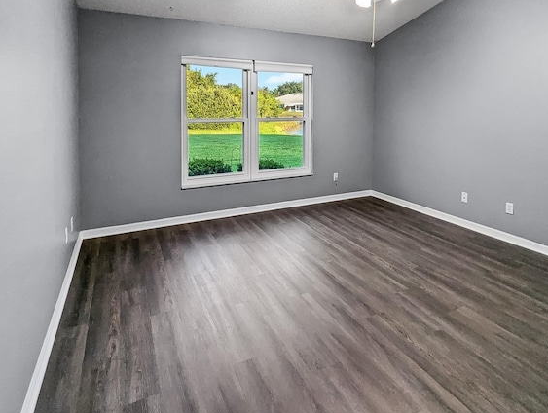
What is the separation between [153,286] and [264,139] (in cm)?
286

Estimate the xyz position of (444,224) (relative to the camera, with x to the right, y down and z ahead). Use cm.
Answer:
(211, 22, 447)

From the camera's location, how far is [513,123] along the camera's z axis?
148 inches

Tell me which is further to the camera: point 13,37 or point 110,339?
point 110,339

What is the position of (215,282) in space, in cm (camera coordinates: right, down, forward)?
(-47, 61, 293)

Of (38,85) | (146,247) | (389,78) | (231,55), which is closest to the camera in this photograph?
(38,85)

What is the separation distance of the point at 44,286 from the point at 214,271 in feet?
4.46

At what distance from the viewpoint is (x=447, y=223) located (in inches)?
177

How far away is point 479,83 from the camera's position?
4.08m

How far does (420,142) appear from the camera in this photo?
4.97 metres

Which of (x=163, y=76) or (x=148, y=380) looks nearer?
(x=148, y=380)

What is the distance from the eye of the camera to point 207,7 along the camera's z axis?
4011mm

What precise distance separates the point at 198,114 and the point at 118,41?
1145 millimetres

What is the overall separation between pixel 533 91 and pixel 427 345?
9.64ft

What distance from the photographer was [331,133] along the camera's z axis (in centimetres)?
549

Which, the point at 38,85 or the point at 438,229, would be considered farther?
the point at 438,229

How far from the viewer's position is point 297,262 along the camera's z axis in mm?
3332

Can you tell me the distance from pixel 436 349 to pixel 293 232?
231 cm

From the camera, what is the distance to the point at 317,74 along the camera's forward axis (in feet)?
17.2

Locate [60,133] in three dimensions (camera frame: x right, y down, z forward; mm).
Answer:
(-1597, -544, 2756)

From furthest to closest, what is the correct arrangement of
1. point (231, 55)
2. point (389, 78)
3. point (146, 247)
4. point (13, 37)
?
point (389, 78) → point (231, 55) → point (146, 247) → point (13, 37)

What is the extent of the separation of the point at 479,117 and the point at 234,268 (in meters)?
3.25

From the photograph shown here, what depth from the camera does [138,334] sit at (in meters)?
2.23
